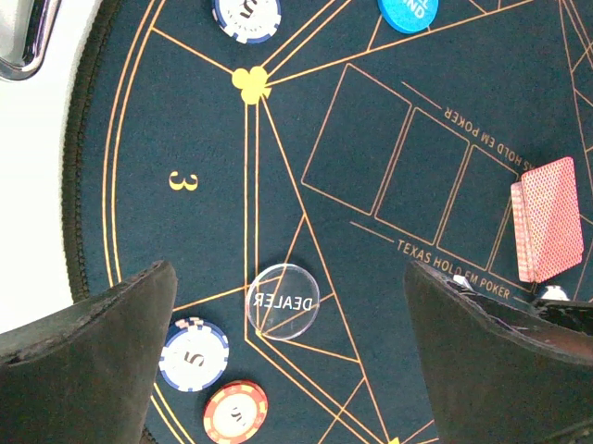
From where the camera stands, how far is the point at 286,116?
25.6 cm

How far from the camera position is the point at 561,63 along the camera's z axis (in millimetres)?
353

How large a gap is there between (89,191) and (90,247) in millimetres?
30

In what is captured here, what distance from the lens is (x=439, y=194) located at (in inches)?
12.22

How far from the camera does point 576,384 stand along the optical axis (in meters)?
0.059

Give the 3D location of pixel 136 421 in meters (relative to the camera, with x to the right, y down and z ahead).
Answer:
(-0.046, 0.058, 0.113)

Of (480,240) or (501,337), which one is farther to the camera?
(480,240)

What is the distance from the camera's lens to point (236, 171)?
0.246 m

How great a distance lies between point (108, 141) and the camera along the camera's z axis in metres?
0.216

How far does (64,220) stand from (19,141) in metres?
0.045

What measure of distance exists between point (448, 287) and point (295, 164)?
16.5 cm

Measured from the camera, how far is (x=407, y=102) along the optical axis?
0.292 metres

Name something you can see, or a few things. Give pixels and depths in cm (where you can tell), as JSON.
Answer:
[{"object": "red-white chip", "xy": [235, 413], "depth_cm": 25.1}, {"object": "clear DEALER button", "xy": [283, 299]}, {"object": "blue-white chip", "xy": [194, 355], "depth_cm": 23.5}]

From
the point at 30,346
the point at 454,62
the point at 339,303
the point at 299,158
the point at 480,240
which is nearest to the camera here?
the point at 30,346

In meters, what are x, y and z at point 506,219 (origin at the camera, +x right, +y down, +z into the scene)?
(0.180, -0.002, 0.342)

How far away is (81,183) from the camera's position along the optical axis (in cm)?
21.3

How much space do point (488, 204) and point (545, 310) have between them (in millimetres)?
103

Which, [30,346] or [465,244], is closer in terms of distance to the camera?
[30,346]
